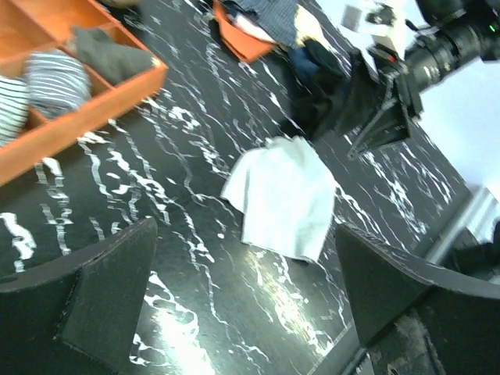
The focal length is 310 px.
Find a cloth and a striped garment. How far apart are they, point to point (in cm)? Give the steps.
Cloth: at (280, 183), depth ≈ 46.9 cm
Striped garment: at (12, 89), depth ≈ 29.3 cm
Offset across the image ≈ 29.0 cm
Depth offset = 46.9 - 29.3 = 17.6 cm
Distance = √(offset across the image² + depth offset²) = √(29.0² + 17.6²) = 33.9 cm
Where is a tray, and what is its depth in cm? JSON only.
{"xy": [33, 25], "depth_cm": 36.2}
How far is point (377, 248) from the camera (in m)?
0.109
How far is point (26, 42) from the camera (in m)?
0.381
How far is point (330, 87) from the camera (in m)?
0.564
